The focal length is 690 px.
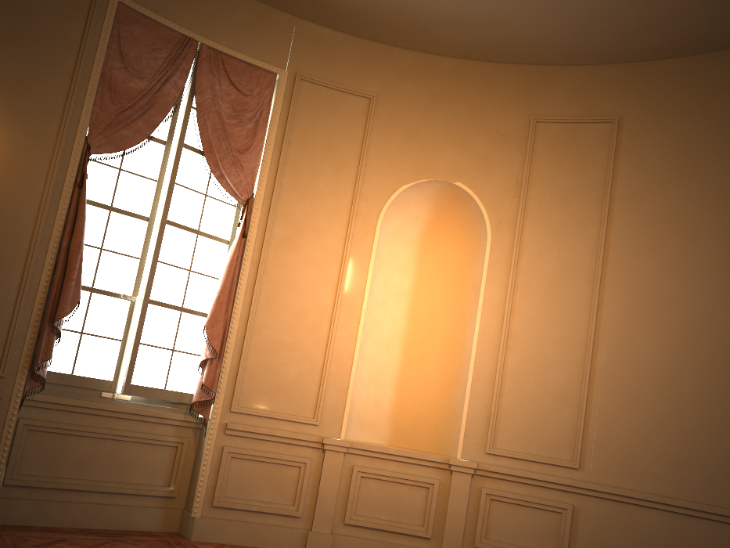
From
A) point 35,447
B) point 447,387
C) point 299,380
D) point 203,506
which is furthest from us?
point 447,387

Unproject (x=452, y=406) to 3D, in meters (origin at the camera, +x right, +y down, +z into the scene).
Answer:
(0.73, 1.11, 5.72)

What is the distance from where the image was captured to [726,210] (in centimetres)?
497

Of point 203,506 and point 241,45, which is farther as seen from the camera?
point 241,45

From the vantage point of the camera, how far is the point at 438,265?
618 cm

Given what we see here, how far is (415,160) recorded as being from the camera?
593 centimetres

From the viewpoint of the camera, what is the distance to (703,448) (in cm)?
464

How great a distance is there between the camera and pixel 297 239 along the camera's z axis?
5662 millimetres

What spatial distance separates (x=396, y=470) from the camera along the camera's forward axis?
5401mm

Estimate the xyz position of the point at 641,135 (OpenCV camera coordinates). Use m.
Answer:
(2.19, -1.10, 5.50)

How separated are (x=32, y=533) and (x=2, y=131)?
260 centimetres

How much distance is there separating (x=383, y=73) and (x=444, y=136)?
753mm

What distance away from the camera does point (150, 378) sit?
5211mm

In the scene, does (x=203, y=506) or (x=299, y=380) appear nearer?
(x=203, y=506)

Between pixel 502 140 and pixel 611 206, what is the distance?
1.07 m

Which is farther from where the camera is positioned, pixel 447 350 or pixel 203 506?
pixel 447 350

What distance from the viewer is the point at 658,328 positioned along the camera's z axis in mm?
5041

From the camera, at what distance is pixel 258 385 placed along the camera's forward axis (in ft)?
17.7

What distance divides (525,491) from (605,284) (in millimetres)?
1704

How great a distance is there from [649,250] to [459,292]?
1.59m

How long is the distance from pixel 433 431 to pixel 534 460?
0.95m

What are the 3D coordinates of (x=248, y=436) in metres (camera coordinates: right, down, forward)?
(-0.89, 1.25, 5.29)

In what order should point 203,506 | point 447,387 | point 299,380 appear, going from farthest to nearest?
point 447,387 > point 299,380 > point 203,506
